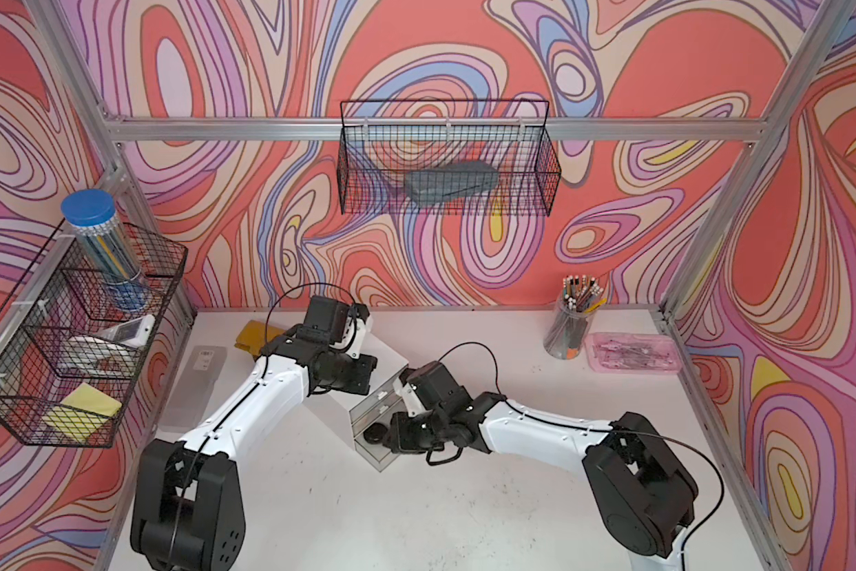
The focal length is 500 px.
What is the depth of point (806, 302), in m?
0.84
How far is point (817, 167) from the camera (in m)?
0.83
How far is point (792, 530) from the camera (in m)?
0.88
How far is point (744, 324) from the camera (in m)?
1.00
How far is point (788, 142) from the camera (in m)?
0.89
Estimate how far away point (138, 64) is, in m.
0.84
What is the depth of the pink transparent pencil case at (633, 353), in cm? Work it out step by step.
True size ≈ 21.7 cm
Edges: (585, 353), (681, 353)
Size in the image = 681 − 585 = 96 px
Depth = focal length × true size ÷ size in the image = 500 × 21.7 ÷ 96 = 113.0 cm
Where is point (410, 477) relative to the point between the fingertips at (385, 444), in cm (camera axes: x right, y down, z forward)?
4.7, 6.9, 3.4
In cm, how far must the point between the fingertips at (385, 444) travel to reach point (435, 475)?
11.8
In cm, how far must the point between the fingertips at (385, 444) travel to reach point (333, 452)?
12.2
